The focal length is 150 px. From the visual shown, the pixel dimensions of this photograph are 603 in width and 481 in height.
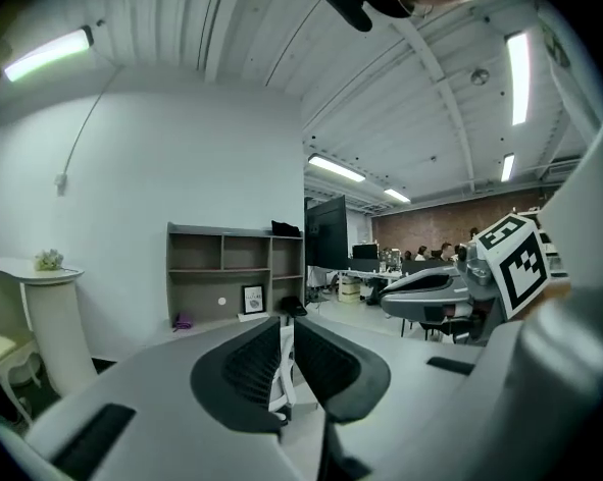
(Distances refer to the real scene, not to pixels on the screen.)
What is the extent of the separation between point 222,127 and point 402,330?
9.631ft

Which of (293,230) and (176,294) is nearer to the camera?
(176,294)

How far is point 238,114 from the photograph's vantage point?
0.994m

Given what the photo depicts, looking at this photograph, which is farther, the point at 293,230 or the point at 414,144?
the point at 414,144

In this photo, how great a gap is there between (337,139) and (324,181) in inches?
53.66

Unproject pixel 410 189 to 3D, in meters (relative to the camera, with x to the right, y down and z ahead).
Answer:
(3.211, -1.499, 3.913)

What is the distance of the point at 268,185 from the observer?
1.121 m

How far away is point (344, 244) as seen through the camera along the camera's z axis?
4.532ft

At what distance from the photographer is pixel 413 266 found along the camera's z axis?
2065 millimetres

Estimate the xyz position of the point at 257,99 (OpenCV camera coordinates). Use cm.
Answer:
(-38.7, -132.7, 109.8)

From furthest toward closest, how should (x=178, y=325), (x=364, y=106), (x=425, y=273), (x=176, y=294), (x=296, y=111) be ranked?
(x=364, y=106) → (x=296, y=111) → (x=176, y=294) → (x=178, y=325) → (x=425, y=273)

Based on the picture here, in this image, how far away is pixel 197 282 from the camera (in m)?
0.818

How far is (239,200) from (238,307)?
74.2cm

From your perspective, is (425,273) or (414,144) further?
(414,144)

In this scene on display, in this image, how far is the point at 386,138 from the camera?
6.756 feet

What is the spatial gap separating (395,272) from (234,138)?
294.2 centimetres

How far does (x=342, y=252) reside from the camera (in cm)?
139.8

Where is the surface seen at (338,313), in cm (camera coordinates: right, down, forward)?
(69.5, 135.8, 268.7)

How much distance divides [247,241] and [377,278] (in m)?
2.979

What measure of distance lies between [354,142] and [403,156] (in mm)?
1121

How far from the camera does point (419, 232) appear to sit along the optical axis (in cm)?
448.8

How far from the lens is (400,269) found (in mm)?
2521

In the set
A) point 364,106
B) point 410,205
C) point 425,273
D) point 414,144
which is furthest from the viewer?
point 410,205
